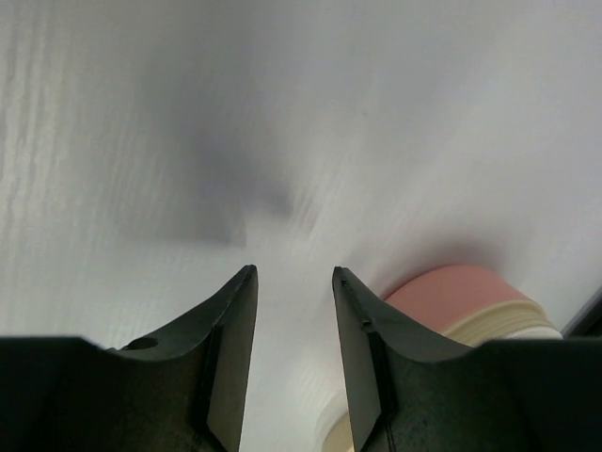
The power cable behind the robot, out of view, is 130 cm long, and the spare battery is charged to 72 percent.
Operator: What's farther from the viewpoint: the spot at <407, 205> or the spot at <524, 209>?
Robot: spot at <524, 209>
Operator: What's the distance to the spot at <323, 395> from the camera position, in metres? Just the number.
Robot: 0.241
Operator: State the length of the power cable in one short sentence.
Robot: The power cable is 130 cm long.
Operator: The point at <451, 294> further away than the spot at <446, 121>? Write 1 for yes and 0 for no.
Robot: 1
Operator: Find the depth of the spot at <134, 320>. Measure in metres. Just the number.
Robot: 0.156
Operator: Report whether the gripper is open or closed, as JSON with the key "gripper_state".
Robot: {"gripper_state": "open"}
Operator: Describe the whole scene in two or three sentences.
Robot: Two dark gripper fingers reach in from the bottom of the view over a plain, pale grey-white surface with soft shadows on it. At the lower right, partly hidden behind the right finger, is a rounded pinkish object with a cream-coloured edge. Part of another cream or yellowish item shows at the bottom, next to the same finger.
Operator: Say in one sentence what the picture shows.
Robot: The picture shows a gripper's two black fingers above a pale surface, with a rounded pink and cream object partly visible at the lower right.
